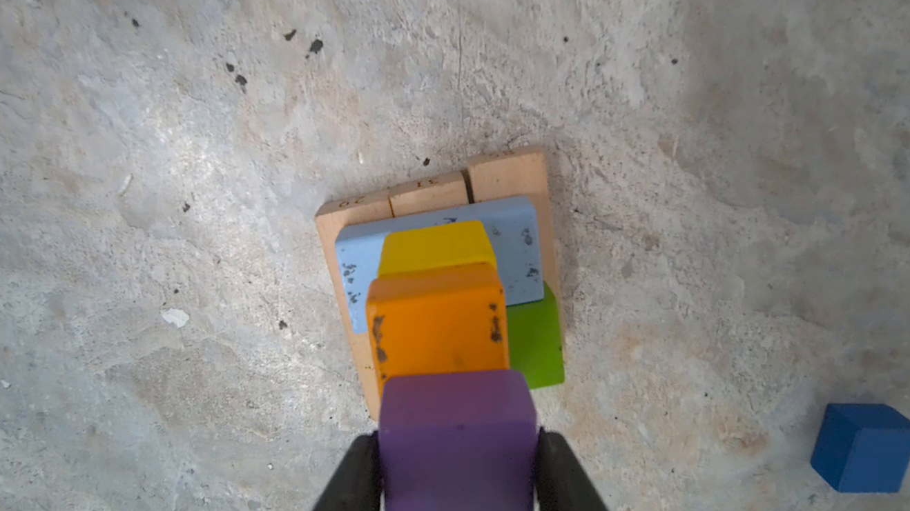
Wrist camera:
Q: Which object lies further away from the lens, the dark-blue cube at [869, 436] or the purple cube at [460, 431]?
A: The dark-blue cube
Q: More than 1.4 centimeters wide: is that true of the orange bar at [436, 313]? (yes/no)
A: Yes
